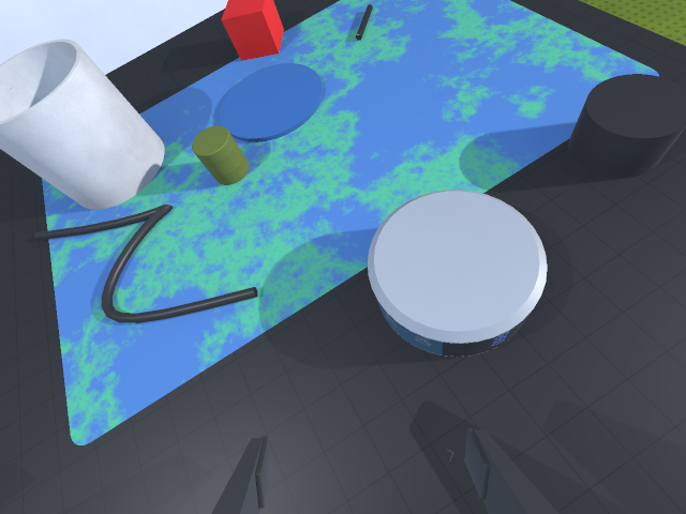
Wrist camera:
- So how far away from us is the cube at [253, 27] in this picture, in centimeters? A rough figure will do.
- The cube at [253, 27] sits about 33 cm away.
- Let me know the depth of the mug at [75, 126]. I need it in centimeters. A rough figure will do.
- Close to 25 cm.
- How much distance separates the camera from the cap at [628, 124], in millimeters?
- About 193 mm.
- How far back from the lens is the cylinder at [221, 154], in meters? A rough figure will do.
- Estimated at 0.26 m.
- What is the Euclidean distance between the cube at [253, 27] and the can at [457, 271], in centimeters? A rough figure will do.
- About 30 cm.
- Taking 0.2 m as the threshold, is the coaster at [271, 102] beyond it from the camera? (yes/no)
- Yes.
